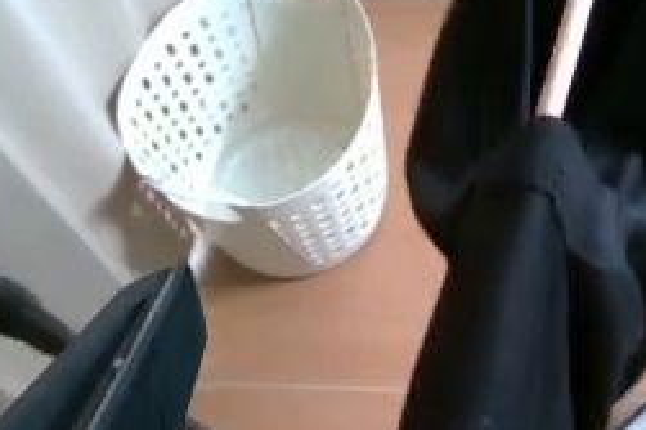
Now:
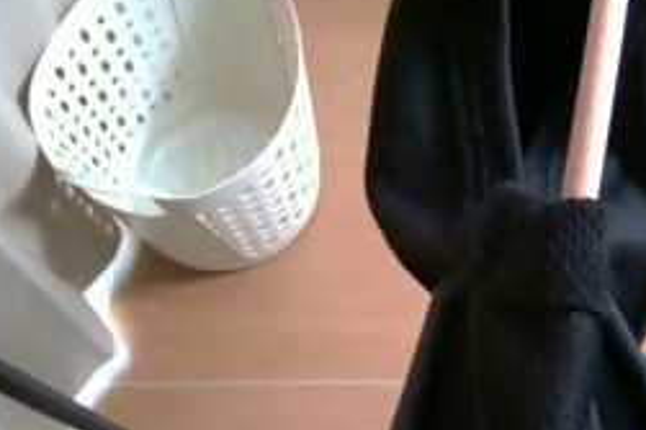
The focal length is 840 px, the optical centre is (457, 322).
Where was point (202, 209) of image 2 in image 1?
[275, 217]
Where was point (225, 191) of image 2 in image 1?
[297, 201]
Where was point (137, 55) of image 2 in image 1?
[218, 68]
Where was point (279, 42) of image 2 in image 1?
[353, 58]
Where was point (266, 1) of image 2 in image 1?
[343, 19]
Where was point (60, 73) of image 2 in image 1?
[146, 84]
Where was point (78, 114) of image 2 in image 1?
[160, 123]
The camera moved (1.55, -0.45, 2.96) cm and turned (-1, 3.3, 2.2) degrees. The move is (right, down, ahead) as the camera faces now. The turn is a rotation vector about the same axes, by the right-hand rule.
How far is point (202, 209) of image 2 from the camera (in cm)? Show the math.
Same point in image 1: (275, 217)
Lens distortion: small
Corrected for the turn = (275, 217) rotated by (1, -3.3, -2.2) degrees = (219, 209)
Parallax in x = 219 - 202 = 17 px
Pixels from centre = 219 - 457 = -238 px
Depth = (focal length × move right - pixels from centre × move ahead) / parallax = (840 × 1.55 - (-238) × 2.96) / 17 = (1302 - (-704.48)) / 17 = 2006.48 / 17 = 118.0 cm
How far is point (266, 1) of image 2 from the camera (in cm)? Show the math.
Same point in image 1: (343, 19)
Lens distortion: small
Corrected for the turn = (343, 19) rotated by (1, -3.3, -2.2) degrees = (280, 5)
Parallax in x = 280 - 266 = 14 px
Pixels from centre = 280 - 457 = -177 px
Depth = (focal length × move right - pixels from centre × move ahead) / parallax = (840 × 1.55 - (-177) × 2.96) / 14 = (1302 - (-523.92)) / 14 = 1825.92 / 14 = 130.4 cm
